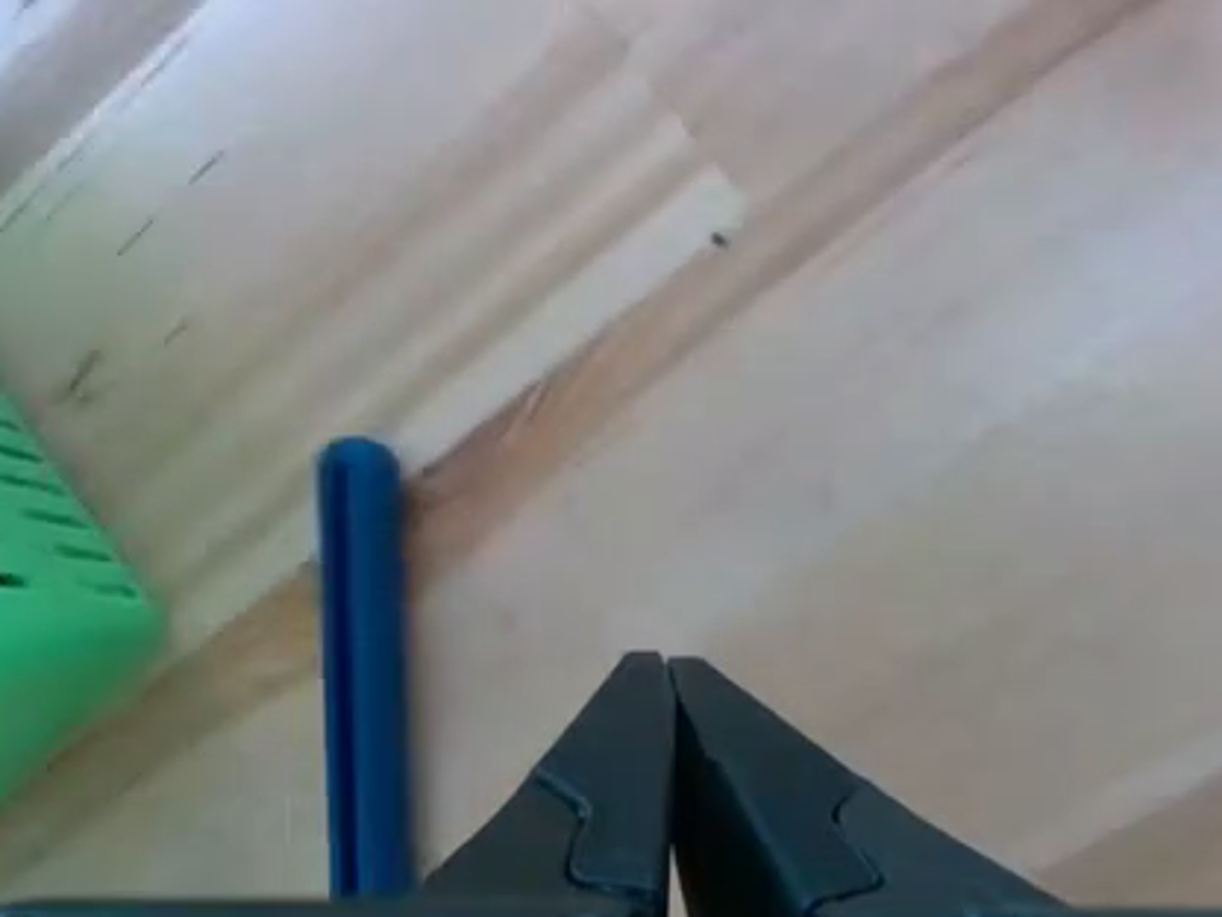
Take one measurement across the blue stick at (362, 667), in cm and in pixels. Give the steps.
True size ~ 1.2 cm
Endpoints: (325, 669), (407, 666)
Size in pixels = sqrt((407 - 325)**2 + (669 - 666)**2) = 82 px
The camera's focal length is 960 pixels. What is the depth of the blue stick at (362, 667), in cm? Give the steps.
Depth = focal length * true size / size in pixels = 960 * 1.2 / 82 = 14.0 cm
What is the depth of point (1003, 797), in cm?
12.6
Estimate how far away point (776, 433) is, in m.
0.13
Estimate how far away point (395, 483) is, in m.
0.15
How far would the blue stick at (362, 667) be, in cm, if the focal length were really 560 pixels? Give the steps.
Depth = focal length * true size / size in pixels = 560 * 1.2 / 82 = 8.2 cm
